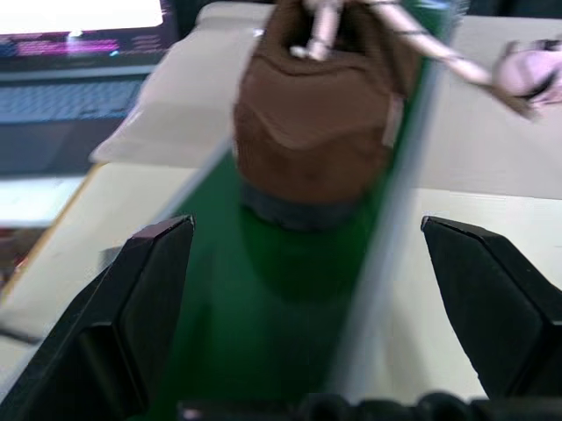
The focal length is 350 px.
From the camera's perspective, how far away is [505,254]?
7.5 centimetres

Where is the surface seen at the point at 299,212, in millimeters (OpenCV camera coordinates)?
(8, 0, 138)

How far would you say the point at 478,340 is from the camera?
7.6 cm

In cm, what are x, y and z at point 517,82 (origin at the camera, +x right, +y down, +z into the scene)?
(22.4, -12.3, 32.4)

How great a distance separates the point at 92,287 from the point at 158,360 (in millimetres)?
21

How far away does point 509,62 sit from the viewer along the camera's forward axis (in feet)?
1.070

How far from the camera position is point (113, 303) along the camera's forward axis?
0.204 ft

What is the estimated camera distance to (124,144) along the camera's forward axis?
0.948ft

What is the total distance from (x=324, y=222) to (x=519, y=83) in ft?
1.000

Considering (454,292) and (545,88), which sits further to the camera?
(545,88)

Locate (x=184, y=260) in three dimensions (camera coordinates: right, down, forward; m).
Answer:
(-0.026, 0.013, 0.095)

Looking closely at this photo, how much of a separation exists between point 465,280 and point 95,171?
0.267 metres

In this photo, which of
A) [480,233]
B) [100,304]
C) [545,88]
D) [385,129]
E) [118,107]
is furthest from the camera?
[118,107]

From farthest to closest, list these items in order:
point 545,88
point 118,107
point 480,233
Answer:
point 118,107, point 545,88, point 480,233

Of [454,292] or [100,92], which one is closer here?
[454,292]

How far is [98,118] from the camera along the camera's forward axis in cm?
45.6

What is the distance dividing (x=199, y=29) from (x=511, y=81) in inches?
14.79

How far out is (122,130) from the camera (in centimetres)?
30.3

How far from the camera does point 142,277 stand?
0.224ft

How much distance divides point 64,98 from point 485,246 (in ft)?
1.867

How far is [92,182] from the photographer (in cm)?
25.7

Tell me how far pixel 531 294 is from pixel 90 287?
3.31 inches

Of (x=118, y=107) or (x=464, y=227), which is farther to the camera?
(x=118, y=107)
